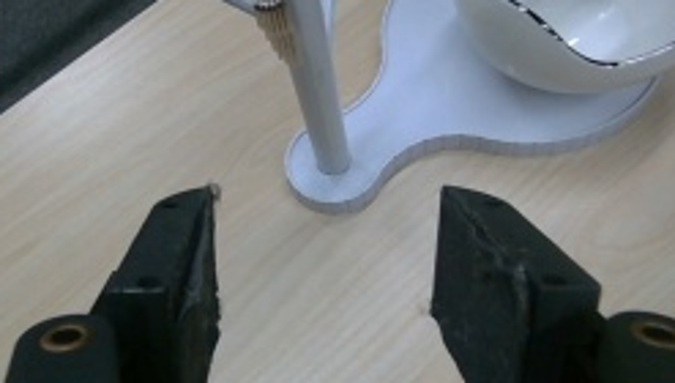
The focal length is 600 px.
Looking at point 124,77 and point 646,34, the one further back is point 124,77.
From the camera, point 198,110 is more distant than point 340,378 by 8.6 cm.
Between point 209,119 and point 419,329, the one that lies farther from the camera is point 209,119.
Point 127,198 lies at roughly 37.0 cm from the camera.
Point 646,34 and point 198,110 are 27.2 cm apart.
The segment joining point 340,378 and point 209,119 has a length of 18.9 cm.
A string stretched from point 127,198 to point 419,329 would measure 19.8 cm.
